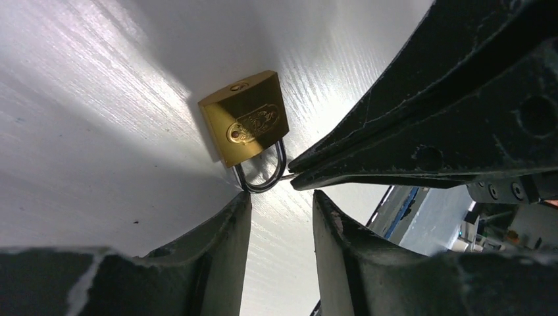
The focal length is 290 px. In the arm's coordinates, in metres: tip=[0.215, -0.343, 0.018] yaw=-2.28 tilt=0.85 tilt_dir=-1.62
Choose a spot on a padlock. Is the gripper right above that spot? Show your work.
Padlock: at (243, 108)
Spot straight below the gripper: (267, 187)
Offset right in the picture ≈ -0.020 m
Offset up in the picture ≈ 0.049 m
Picture right, in the arm's axes = (cos(yaw), sin(yaw)) = (cos(-2.28), sin(-2.28)) = (-0.651, -0.759)
Picture up, in the arm's axes = (-sin(yaw), cos(yaw)) = (0.759, -0.651)
Move = offset right · picture right + offset up · picture up = -0.020 · (-0.651, -0.759) + 0.049 · (0.759, -0.651) = (0.050, -0.017) m
Target = tip + move = (0.215, -0.343) + (0.050, -0.017) = (0.265, -0.360) m
Length of the move = √(0.050² + (-0.017)²) = 0.053 m
Lined up (within 0.02 m)? 0.053 ≥ 0.02, so no
